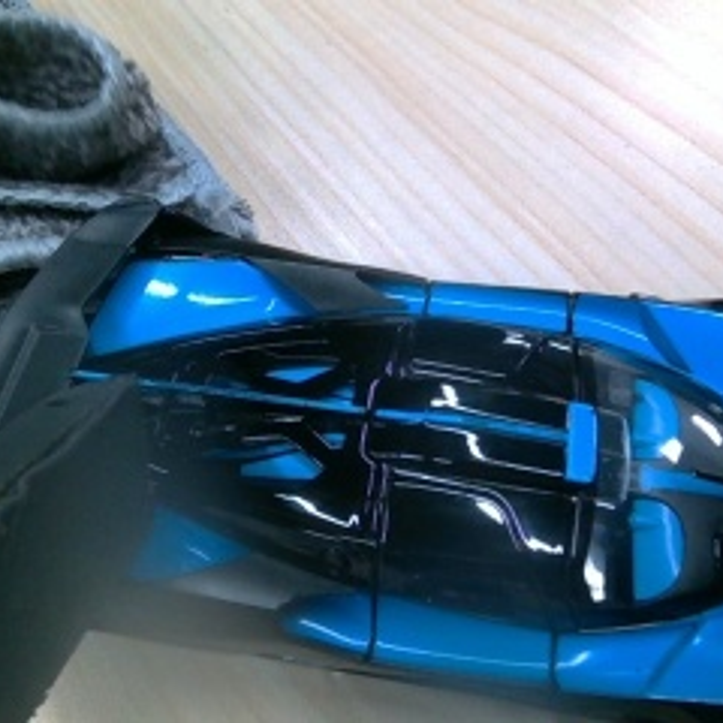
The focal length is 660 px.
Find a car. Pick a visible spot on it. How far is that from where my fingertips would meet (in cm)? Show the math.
Where the fingertips would meet: pixel (457, 398), depth ≈ 11.2 cm
Car: pixel (465, 480), depth ≈ 8.8 cm
Forward = object depth − fingertip depth = 8.8 − 11.2 = -2.4 cm
Right of the fingertips ≈ -0.1 cm
Down from the fingertips ≈ 1.0 cm
Total distance = √(forward² + right² + down²) = √((-2.4)² + (-0.1)² + 1.0²) = 2.6 cm
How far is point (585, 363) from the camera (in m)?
0.10
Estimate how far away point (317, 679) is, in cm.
10.7
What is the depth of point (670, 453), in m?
0.10
